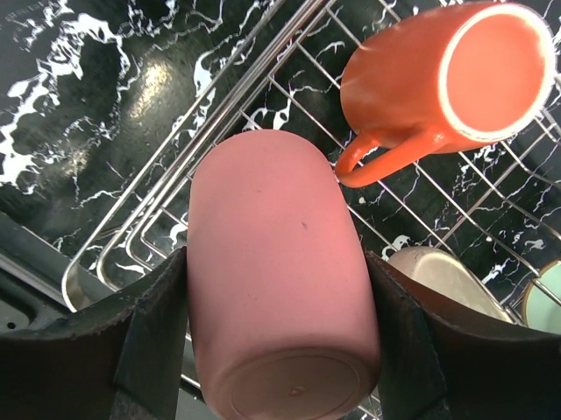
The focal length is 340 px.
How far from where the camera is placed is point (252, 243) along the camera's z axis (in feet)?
0.341

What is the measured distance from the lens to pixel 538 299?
0.303 m

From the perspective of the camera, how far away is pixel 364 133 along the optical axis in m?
0.228

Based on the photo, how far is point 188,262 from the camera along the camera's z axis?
4.72 inches

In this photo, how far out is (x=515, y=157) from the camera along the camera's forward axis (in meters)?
0.307

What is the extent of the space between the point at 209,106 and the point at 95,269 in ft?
0.528

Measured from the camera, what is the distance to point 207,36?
24.5cm

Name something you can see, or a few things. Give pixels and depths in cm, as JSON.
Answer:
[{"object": "orange mug", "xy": [438, 87], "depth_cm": 14.9}, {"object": "dish rack", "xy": [219, 114], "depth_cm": 26.1}, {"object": "pink cup", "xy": [280, 262], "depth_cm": 9.9}]

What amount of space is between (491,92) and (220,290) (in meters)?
0.149

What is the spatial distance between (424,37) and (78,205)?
25.9 cm

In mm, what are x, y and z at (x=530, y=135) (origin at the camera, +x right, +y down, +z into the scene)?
(221, -70, 303)

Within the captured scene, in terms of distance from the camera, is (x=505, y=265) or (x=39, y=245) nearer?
(x=39, y=245)

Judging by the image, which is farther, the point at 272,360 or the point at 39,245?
the point at 39,245

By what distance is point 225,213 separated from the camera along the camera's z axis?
11.5 cm

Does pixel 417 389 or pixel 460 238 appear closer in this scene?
pixel 417 389

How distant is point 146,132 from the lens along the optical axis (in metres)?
0.256

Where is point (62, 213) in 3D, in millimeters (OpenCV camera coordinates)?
(-171, -1, 263)

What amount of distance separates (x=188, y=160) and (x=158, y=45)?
0.084 m
